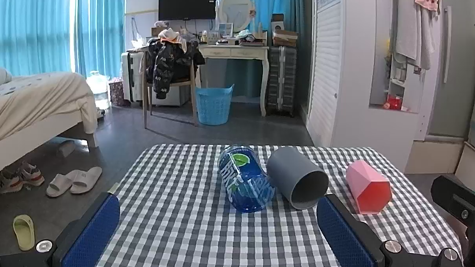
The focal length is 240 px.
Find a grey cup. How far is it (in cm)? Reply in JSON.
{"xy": [292, 174], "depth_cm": 33.8}
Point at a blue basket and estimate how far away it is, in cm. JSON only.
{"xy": [211, 103], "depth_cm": 210.2}
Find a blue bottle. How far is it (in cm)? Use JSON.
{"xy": [249, 190], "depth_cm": 32.4}
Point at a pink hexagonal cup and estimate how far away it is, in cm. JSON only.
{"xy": [369, 186], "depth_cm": 30.3}
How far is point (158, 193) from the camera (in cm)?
38.1
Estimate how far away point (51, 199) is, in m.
1.042
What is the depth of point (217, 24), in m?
2.599
